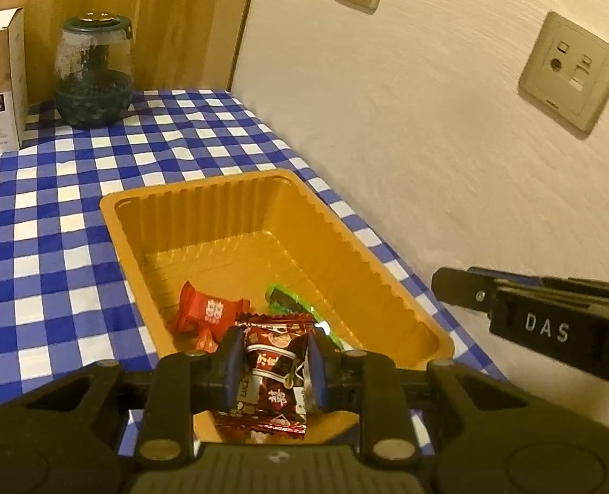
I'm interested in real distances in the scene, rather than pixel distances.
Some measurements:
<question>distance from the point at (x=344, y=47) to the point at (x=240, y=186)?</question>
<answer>25.2 cm</answer>
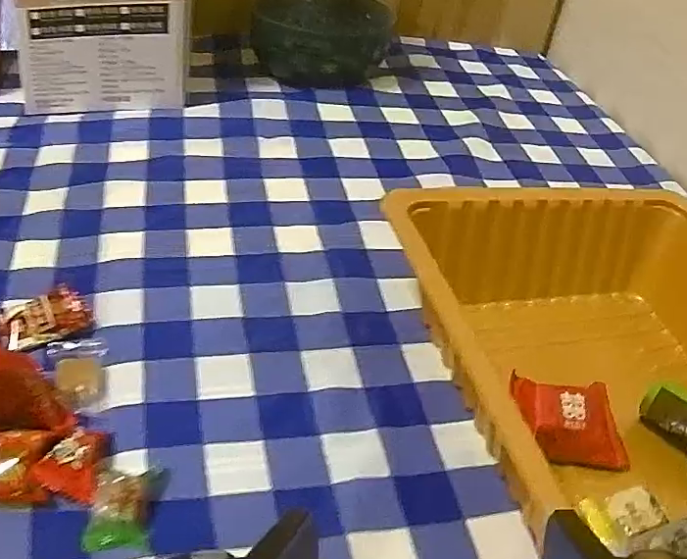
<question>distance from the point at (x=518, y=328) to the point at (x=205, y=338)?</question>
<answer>17.9 cm</answer>
